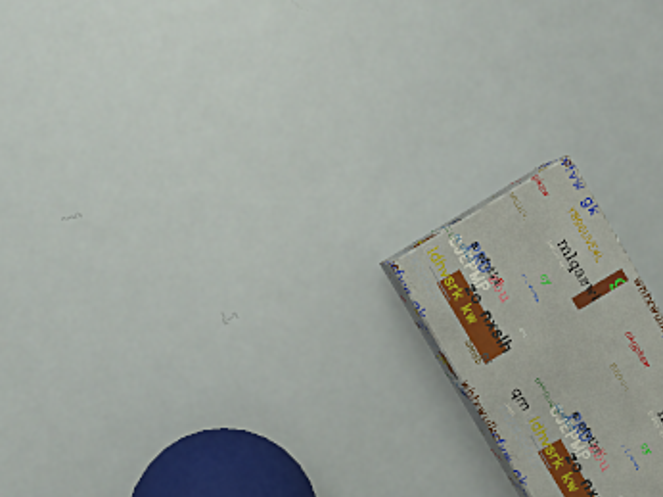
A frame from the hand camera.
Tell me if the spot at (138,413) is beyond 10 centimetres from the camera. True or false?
true
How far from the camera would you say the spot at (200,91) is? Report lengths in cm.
30 centimetres
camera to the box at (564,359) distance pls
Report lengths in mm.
276 millimetres
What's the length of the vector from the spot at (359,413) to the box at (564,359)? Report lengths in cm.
7 centimetres
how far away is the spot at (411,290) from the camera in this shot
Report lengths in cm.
27 centimetres
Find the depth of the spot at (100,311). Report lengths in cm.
30 centimetres
